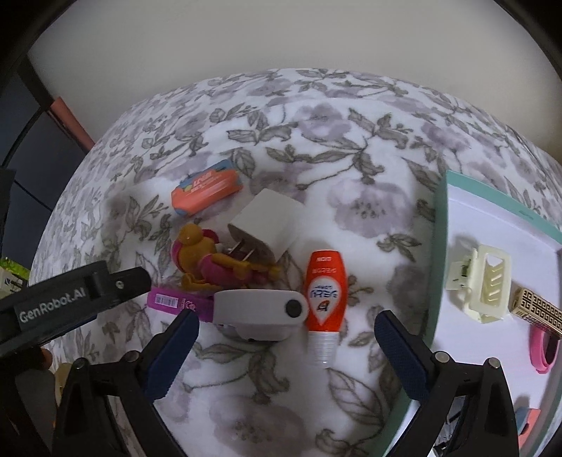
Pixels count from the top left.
[request] In an upside-down mirrored copy of this picture, flipped only top to bottom, which half holds the teal-rimmed box lid: right or left?
Options: right | left
[reply] right
[request] Is the teal-rimmed box lid's center x pixel coordinate greater than the brown toy dog's?
Options: no | yes
[reply] yes
